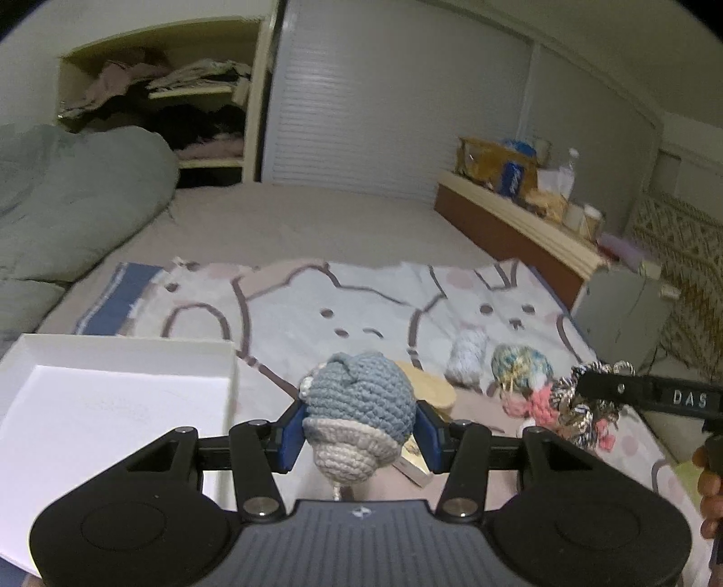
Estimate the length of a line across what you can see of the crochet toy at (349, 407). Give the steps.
Physical size: about 5.0 cm
Edge pixels: (320, 365), (389, 465)
Size in pixels = sqrt((389 - 320)^2 + (465 - 365)^2) = 121 px
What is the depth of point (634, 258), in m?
0.51
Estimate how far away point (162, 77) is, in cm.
73.8
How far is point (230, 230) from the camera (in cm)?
69.4
